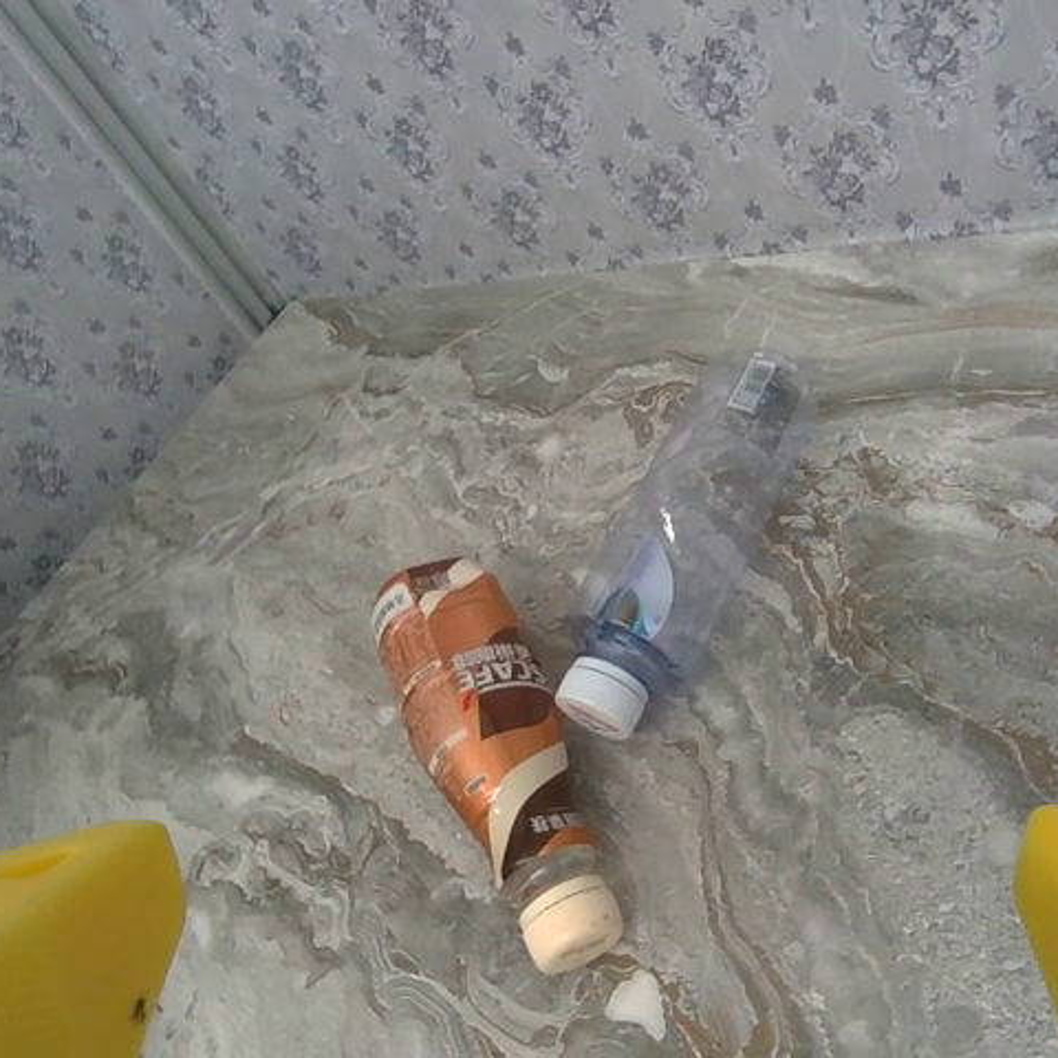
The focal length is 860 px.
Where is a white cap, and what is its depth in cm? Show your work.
Position in the image: (598, 693)
Endpoints: (564, 677), (641, 716)
Apparent span = √((641 − 564)² + (716 − 677)²) = 86 px
Actual span ≈ 3.2 cm
Depth = focal length × actual span ÷ apparent span = 860 × 3.2 ÷ 86 = 32.0 cm
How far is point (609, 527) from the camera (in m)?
0.424
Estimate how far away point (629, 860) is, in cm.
31.1
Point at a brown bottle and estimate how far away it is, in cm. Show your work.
Position in the image: (481, 717)
Endpoints: (412, 567), (590, 958)
Apparent span = √((590 − 412)² + (958 − 567)²) = 430 px
Actual span ≈ 16.5 cm
Depth = focal length × actual span ÷ apparent span = 860 × 16.5 ÷ 430 = 33.0 cm
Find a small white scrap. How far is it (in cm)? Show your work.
Position in the image: (638, 1001)
Endpoints: (616, 989), (664, 1012)
Apparent span = √((664 − 616)² + (1012 − 989)²) = 53 px
Actual span ≈ 1.7 cm
Depth = focal length × actual span ÷ apparent span = 860 × 1.7 ÷ 53 = 27.6 cm
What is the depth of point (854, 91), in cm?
45.2
